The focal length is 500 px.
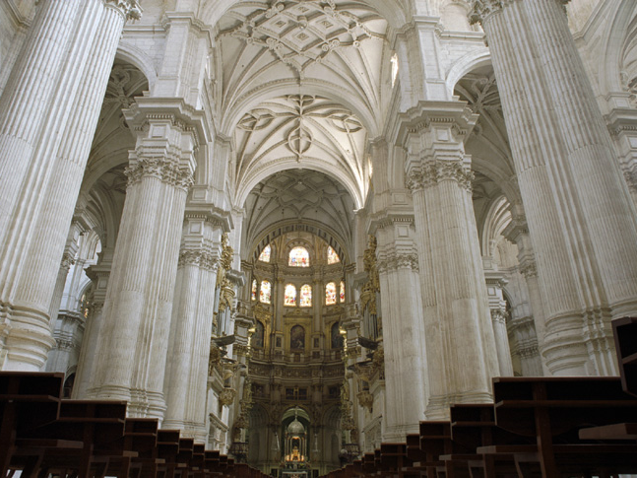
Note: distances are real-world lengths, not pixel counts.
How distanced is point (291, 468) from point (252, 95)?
2354 centimetres

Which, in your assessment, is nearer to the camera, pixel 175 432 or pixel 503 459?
pixel 503 459

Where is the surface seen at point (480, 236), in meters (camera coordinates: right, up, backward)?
(7.59, 0.14, -23.23)

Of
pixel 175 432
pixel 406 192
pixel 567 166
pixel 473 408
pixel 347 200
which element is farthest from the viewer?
pixel 347 200

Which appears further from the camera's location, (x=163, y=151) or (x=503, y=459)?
(x=163, y=151)

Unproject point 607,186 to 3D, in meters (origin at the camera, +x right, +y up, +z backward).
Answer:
(3.77, 0.68, -6.46)

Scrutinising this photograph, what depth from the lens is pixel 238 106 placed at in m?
20.7

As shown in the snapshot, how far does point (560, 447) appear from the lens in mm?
3340

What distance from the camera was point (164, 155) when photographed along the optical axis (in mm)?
12339

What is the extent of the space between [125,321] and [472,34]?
41.6ft

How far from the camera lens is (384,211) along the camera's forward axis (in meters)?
17.5

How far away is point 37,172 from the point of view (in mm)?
6631

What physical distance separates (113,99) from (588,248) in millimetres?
16389

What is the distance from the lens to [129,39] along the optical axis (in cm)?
1455

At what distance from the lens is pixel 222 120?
2012 cm

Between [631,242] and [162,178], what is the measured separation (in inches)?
390

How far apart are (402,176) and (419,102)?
5.62m

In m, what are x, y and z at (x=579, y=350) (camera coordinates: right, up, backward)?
(3.23, -1.38, -6.14)

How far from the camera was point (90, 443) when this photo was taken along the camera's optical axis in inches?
153

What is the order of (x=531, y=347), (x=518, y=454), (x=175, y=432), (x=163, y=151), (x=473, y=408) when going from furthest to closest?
(x=531, y=347), (x=163, y=151), (x=175, y=432), (x=473, y=408), (x=518, y=454)

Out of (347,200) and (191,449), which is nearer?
(191,449)

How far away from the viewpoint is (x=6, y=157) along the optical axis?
21.0ft

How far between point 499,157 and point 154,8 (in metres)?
13.4
